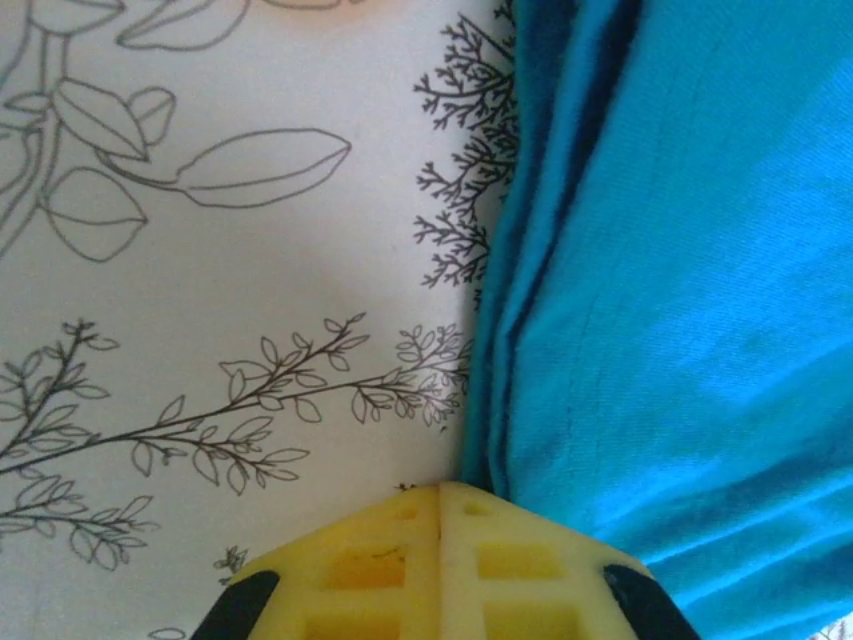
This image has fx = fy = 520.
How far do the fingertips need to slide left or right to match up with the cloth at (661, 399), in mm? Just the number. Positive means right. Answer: 42
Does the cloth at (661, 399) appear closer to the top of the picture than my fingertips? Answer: yes
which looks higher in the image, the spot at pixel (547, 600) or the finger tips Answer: the finger tips
